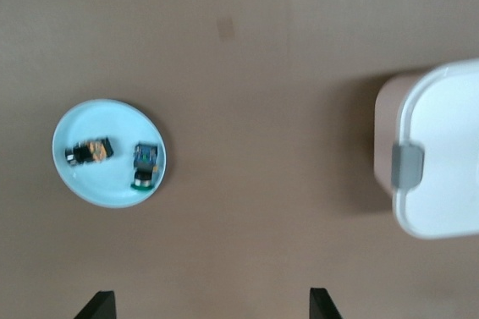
Give the distance from the end effector fingertips to the switch near (91,151). In cm, please. Approx. 43.7 centimeters
How far is the plate near (101,120) displaced sideways from the gripper fingers? In cm, please. Left 20.9 centimeters
How far off is the box near (453,145) from the hand's fingertips? In cm, please. Approx. 38.8 centimeters
What advance is still needed to bring the fingertips level with the plate near (101,120)? In cm, please. Approx. 38.2 centimeters
For the gripper to line up with the plate near (101,120), what vertical move in the gripper's frame is needed? In cm, please. Up 11.2 centimeters
